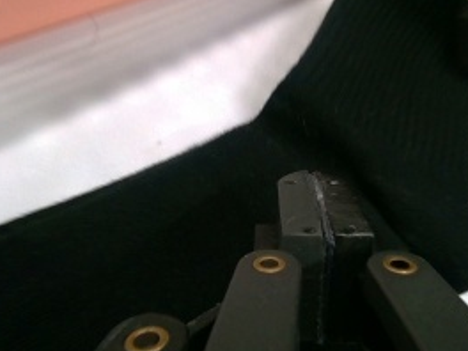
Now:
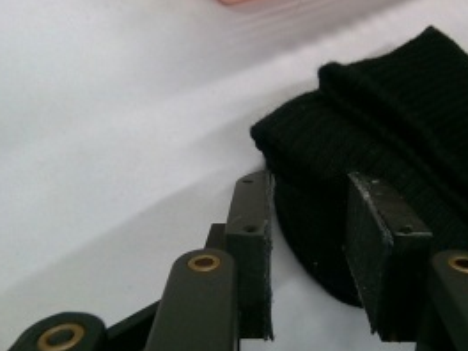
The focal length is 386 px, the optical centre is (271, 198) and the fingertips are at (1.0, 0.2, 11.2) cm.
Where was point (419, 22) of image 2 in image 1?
[288, 43]
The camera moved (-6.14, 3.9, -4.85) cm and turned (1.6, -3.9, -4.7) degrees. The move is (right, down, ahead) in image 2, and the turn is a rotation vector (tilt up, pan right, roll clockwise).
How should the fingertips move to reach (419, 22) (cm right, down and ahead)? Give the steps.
Same point in image 1: (288, 43)
Lens distortion: small
Without the rotation = (288, 43) rotated by (-1.6, 3.9, 4.7) degrees = (326, 57)
Shift in x = 326 - 419 = -93 px
Pixels from centre = 326 - 271 = 55 px
Depth = (focal length * move right - pixels from centre * move ahead) / shift = (386 * (-6.14) - 55 * (-4.85)) / (-93) = (-2370.04 - (-266.75)) / (-93) = -2103.29 / (-93) = 22.6 cm
Right of the camera = (x - centre x) * depth / focal length = (419 - 271) * 22.6 / 386 = 8.7 cm
Down from the camera = (y - centre y) * depth / focal length = (22 - 198) * 22.6 / 386 = -10.3 cm
From the fingertips = (right, down, depth) - fingertips = (8.7, -10.3, 22.6) - (1.0, 0.2, 11.2) = (7.7, -10.5, 11.4) cm
Would closing now pinch that exact spot? no
